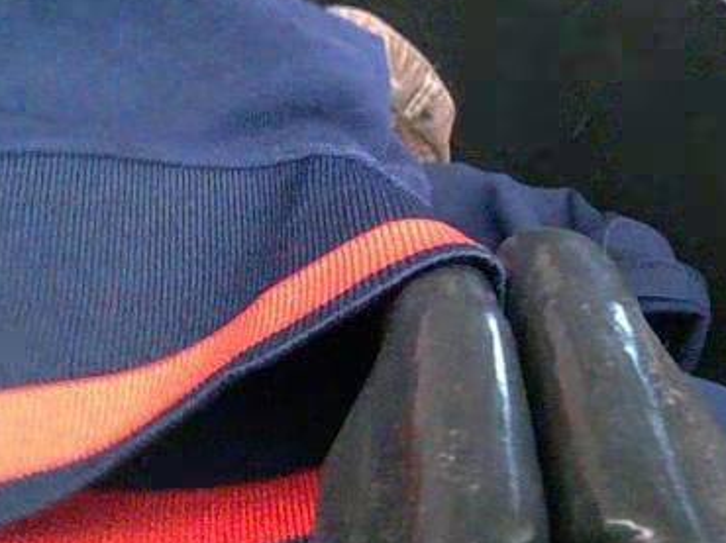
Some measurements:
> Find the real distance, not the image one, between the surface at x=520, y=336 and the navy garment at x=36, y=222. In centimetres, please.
Approx. 6.5 centimetres.
